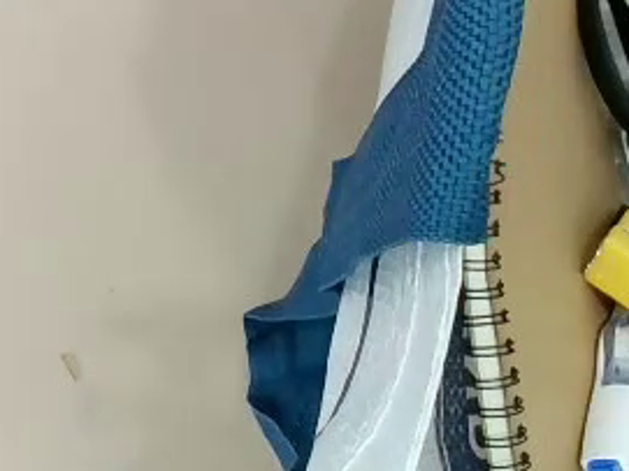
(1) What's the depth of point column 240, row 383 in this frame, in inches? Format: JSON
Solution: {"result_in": 13.6}
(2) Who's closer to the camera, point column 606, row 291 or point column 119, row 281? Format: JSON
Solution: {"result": "point column 606, row 291"}
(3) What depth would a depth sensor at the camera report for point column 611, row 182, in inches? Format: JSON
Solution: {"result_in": 12.7}
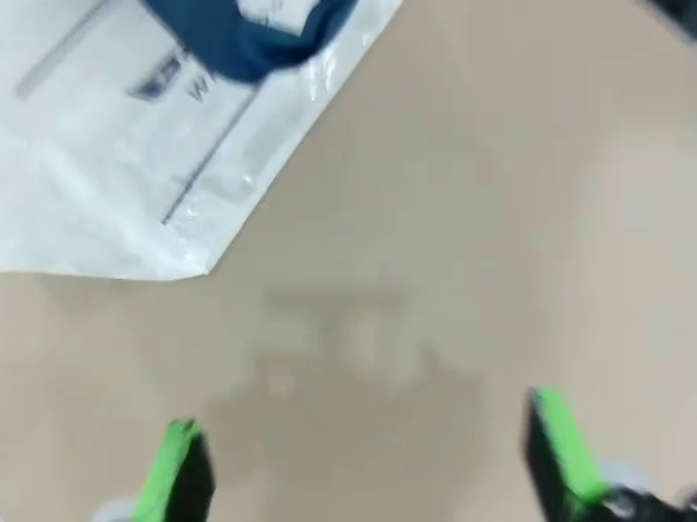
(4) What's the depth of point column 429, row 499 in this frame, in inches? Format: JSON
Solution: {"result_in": 12.4}
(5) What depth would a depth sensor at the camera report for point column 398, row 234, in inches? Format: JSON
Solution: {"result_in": 13.2}
